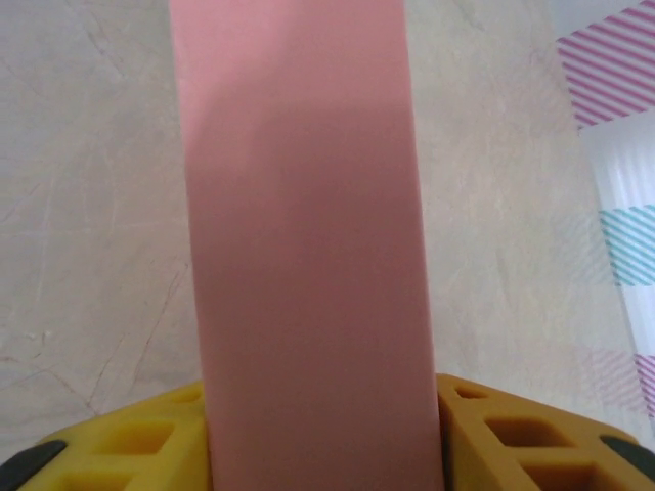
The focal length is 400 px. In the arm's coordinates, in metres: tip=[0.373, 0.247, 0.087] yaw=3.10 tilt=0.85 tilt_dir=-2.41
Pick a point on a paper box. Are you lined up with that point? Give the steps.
Paper box: at (302, 256)
Going straight down, the gripper lands at: (329, 398)
Offset right in the picture ≈ -0.020 m
Offset up in the picture ≈ 0.031 m
Picture right, in the arm's axes = (cos(yaw), sin(yaw)) = (cos(3.10), sin(3.10)) = (-0.999, 0.042)
Picture up, in the arm's axes = (-sin(yaw), cos(yaw)) = (-0.042, -0.999)
Move = offset right · picture right + offset up · picture up = -0.020 · (-0.999, 0.042) + 0.031 · (-0.042, -0.999) = (0.019, -0.032) m
New position = tip + move = (0.373, 0.247) + (0.019, -0.032) = (0.392, 0.215) m
Length of the move = √(0.019² + (-0.032)²) = 0.037 m
Lined up (within 0.02 m)? 0.037 ≥ 0.02, so no
